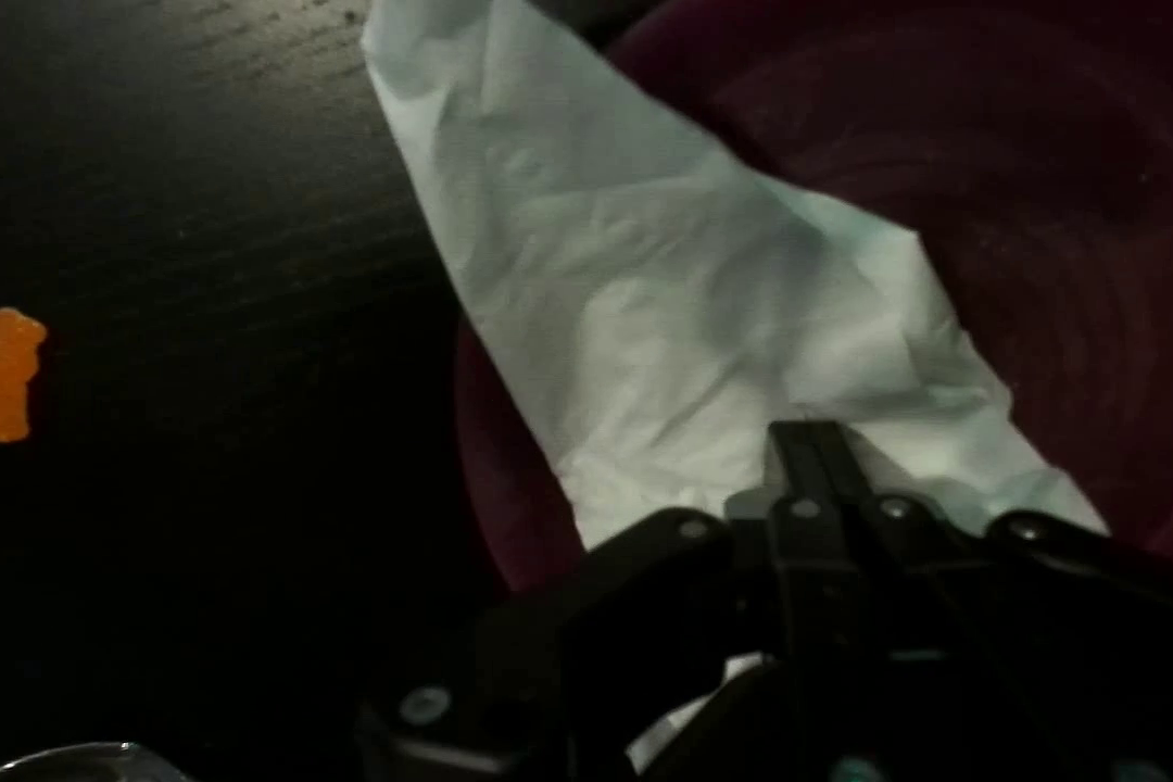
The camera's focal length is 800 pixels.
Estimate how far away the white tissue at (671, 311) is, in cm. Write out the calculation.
Physical size ≈ 8.0 cm
Opposite edges: (519, 411), (840, 200)
Apparent size = √((840 − 519)² + (411 − 200)²) = 384 px
Distance = focal length × physical size ÷ apparent size = 800 × 8.0 ÷ 384 = 16.7 cm
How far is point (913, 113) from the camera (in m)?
0.161
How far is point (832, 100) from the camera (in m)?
0.161
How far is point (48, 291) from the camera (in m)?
0.185
